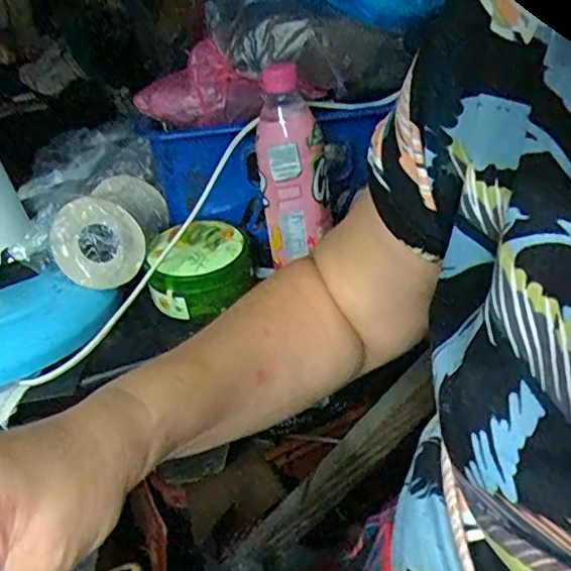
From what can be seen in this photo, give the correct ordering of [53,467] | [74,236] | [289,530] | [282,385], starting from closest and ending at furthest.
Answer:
[53,467] → [282,385] → [74,236] → [289,530]

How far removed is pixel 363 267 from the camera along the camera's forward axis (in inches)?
13.19

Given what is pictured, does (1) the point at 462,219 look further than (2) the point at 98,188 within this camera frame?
No

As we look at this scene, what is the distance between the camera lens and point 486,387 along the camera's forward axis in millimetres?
227

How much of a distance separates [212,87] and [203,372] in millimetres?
386

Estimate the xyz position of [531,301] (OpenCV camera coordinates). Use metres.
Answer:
(0.090, 0.006, 0.216)

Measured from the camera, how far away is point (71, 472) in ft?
0.717

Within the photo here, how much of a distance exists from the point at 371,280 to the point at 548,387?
0.137 meters

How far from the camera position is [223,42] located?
0.588 meters

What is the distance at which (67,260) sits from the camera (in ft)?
1.812

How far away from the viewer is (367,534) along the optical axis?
0.415 metres

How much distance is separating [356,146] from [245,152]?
114 mm

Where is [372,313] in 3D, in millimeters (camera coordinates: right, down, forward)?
(52, 17, 350)

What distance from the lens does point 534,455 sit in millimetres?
208

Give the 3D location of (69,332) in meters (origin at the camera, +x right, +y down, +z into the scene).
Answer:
(-0.196, 0.042, 0.531)

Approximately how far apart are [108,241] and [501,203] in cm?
39.1

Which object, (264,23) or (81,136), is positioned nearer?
(264,23)

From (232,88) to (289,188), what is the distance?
0.152 metres

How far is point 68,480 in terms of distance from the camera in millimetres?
216

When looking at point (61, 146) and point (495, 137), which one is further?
point (61, 146)

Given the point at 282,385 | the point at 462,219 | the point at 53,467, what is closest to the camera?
the point at 53,467

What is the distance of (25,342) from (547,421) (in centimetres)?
43.6

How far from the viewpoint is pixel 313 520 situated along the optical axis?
2.643 feet
